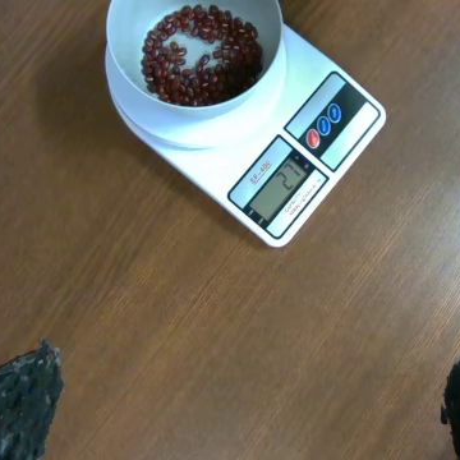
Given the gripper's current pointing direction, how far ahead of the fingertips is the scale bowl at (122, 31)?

Still 0.253 m.

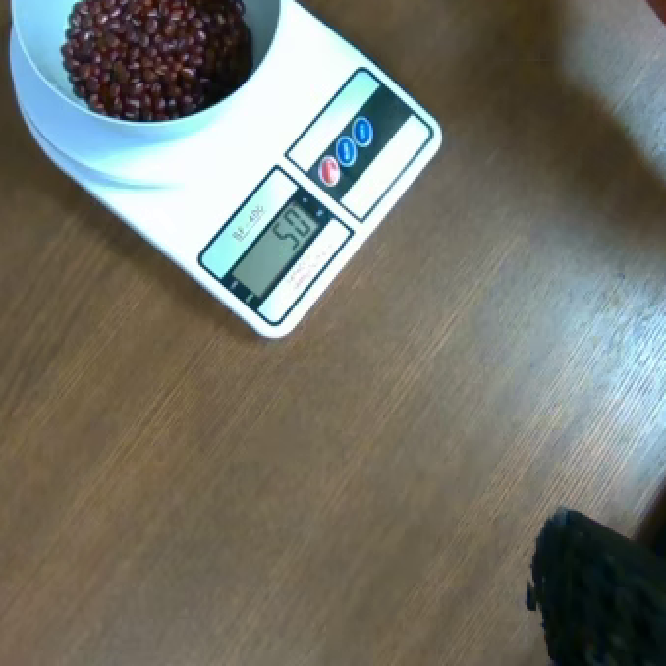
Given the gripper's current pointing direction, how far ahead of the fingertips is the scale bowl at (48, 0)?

Still 0.266 m.

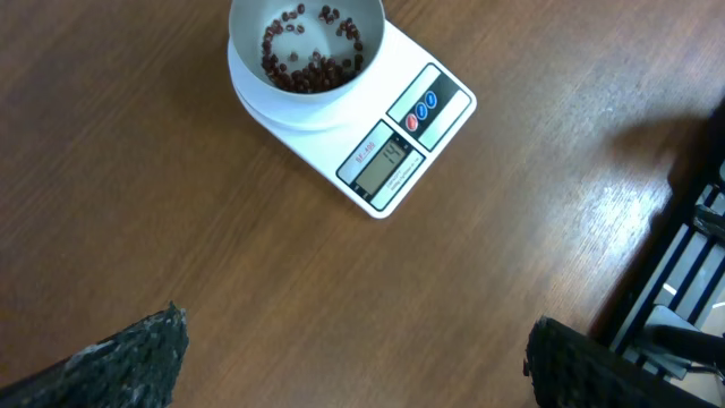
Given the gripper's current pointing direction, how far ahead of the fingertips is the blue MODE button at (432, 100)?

Still 0.284 m.

